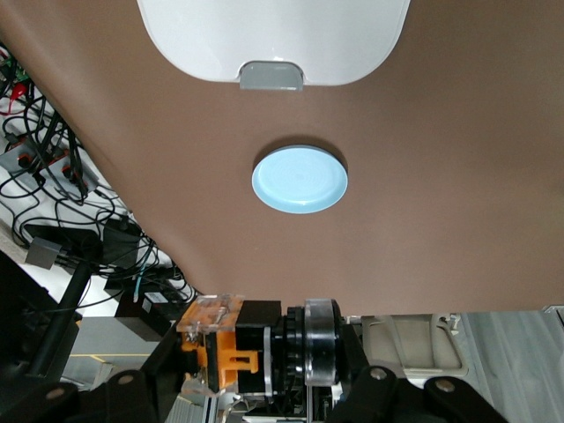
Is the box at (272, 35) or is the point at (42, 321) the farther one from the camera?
point at (42, 321)
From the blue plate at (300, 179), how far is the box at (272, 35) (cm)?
38.0
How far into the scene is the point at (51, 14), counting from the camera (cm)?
45.4
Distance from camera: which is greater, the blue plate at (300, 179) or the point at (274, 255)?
point at (274, 255)
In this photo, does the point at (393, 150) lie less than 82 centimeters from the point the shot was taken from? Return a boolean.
True
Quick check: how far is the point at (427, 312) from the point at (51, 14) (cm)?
124.6
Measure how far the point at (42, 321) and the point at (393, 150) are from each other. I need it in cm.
91.4
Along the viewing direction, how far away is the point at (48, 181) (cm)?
68.3
